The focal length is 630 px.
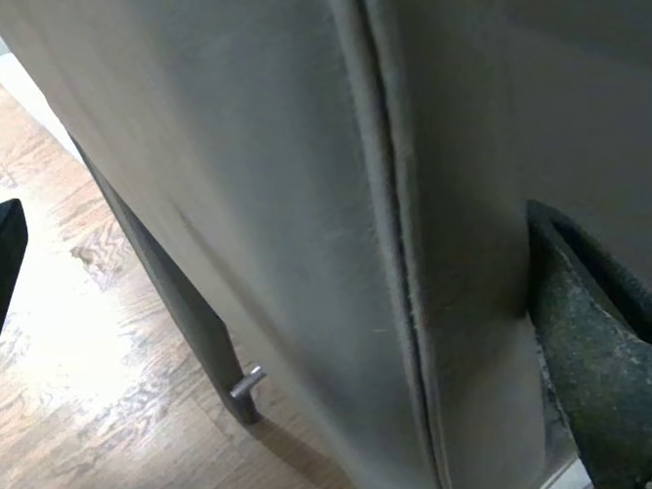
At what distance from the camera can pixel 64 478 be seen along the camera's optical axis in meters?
0.791

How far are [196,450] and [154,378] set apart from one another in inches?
4.93

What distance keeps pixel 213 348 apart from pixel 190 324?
5.3 centimetres

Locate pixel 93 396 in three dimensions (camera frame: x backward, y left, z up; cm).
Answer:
(-85.7, 33.1, -21.7)

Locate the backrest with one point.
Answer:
[269,81]

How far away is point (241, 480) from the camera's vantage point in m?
0.761

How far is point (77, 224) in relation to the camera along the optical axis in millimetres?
1064

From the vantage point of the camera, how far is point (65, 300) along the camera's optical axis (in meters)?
0.969

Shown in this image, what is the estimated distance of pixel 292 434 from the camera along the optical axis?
2.589 feet

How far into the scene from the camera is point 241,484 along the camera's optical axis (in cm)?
75.8

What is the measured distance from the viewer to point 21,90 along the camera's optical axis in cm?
136.9

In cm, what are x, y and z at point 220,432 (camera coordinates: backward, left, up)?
(-80.0, 13.7, -24.2)

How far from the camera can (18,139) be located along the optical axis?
1.258 metres
